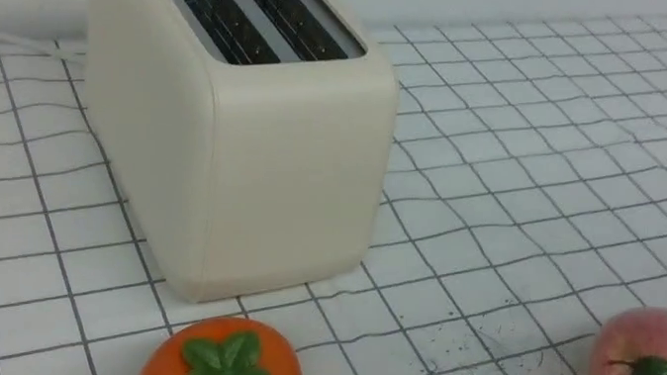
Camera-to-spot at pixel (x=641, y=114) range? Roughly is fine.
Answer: 878mm
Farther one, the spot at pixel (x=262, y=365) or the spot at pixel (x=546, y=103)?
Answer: The spot at pixel (x=546, y=103)
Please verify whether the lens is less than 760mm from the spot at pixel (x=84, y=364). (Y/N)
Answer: Y
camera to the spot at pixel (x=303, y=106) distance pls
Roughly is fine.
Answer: 481mm
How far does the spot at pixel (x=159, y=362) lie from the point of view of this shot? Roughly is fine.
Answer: 451mm
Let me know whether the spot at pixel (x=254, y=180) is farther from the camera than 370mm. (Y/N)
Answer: Y
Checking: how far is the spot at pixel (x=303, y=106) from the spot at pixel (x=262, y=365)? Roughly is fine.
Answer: 138mm
